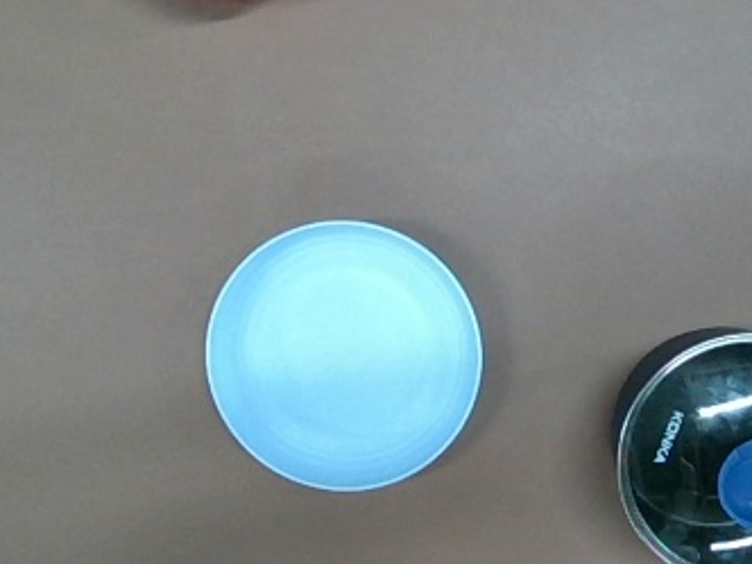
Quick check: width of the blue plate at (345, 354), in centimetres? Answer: 19.9 cm
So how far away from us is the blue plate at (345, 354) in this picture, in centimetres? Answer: 65.4 cm
